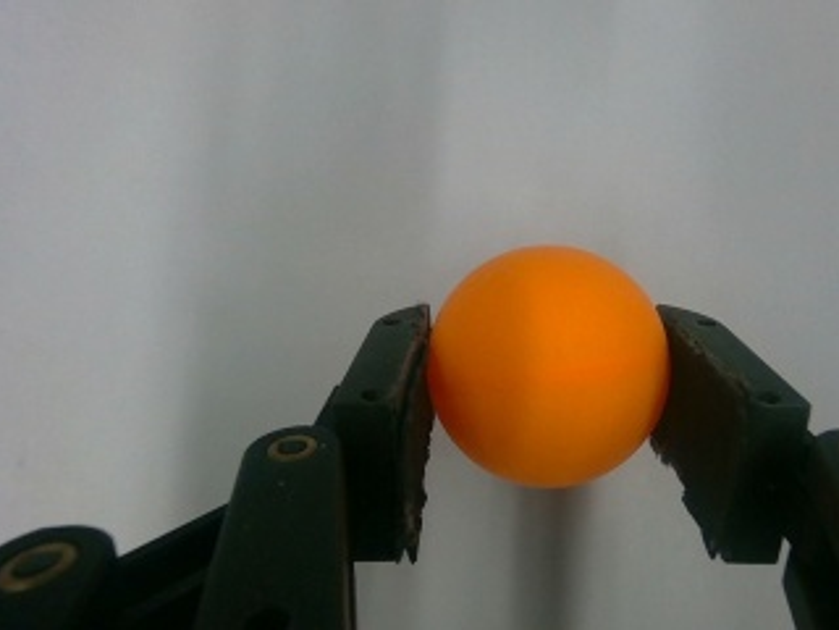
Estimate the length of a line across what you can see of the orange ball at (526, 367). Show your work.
True size ≈ 3.4 cm
Opposite edges: (428, 367), (667, 367)
Size in pixels = 667 - 428 = 239 px
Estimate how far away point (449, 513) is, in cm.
14.1
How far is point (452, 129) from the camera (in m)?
0.149
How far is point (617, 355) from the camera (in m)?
0.074
